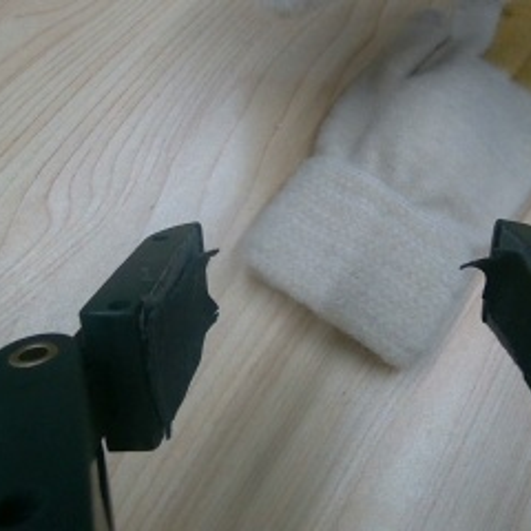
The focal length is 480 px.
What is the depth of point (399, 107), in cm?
18.3
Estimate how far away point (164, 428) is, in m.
0.08
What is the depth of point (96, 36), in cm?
20.8
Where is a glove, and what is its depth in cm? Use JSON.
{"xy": [445, 127], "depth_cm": 18.0}
